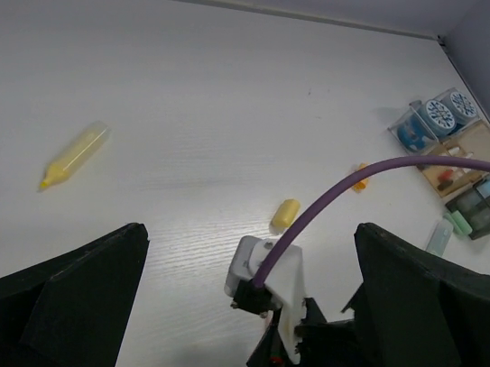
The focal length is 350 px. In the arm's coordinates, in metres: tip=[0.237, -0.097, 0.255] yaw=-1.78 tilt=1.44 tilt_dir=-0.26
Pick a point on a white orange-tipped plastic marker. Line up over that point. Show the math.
White orange-tipped plastic marker: pixel (92, 138)
Where the gripper would land: (172, 329)
Error right in the image: about -0.117 m
Error up in the image: about 0.198 m
Image right, in the arm's axes = (cos(yaw), sin(yaw)) = (cos(-1.78), sin(-1.78)) = (-0.208, -0.978)
Image up, in the arm's axes = (-sin(yaw), cos(yaw)) = (0.978, -0.208)
Move = error right * image right + error up * image up = -0.117 * (-0.208, -0.978) + 0.198 * (0.978, -0.208) = (0.218, 0.073) m
Goal = tip + move = (0.237, -0.097) + (0.218, 0.073) = (0.455, -0.024) m
Length of the move = sqrt(0.218^2 + 0.073^2) = 0.230 m
Lined up before the move (within 0.02 m)? 0.230 >= 0.02, so no
